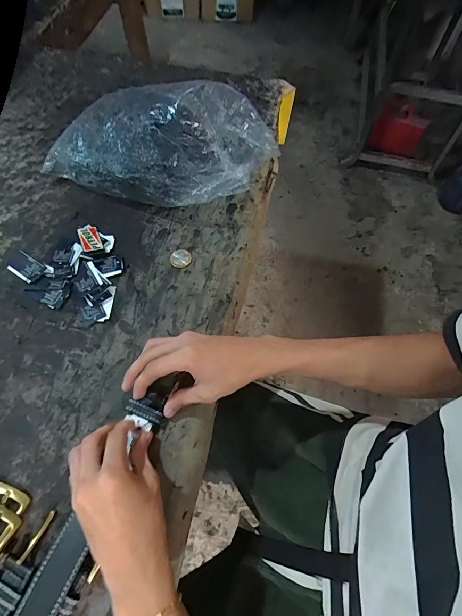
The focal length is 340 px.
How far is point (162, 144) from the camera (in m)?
0.420
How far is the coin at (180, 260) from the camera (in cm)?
47.7
